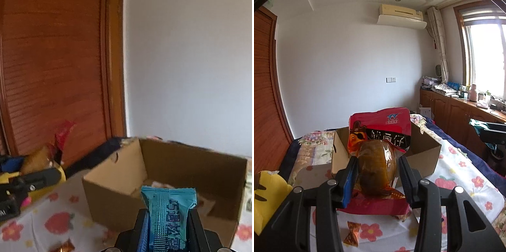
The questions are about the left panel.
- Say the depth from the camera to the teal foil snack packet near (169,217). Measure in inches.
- The camera is 4.0in from the teal foil snack packet near (169,217).
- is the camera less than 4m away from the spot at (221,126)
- yes
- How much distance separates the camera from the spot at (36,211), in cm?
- I'd estimate 46.2cm.
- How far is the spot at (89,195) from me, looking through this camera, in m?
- Close to 0.387m.
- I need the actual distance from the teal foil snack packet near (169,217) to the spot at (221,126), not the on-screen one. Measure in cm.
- About 197.2cm.
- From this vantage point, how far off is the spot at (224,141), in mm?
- About 1862mm from the camera.
